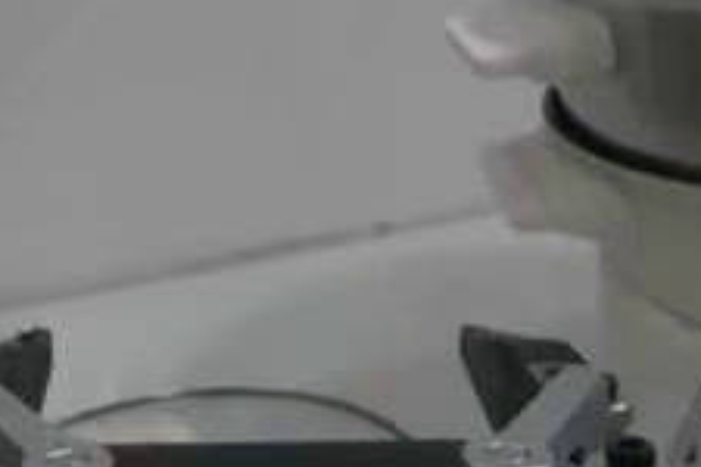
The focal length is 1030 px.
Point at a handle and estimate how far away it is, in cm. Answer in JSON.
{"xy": [540, 38], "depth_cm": 34.6}
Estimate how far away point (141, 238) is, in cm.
72.5
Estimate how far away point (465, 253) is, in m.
0.652
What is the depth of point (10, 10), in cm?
69.1
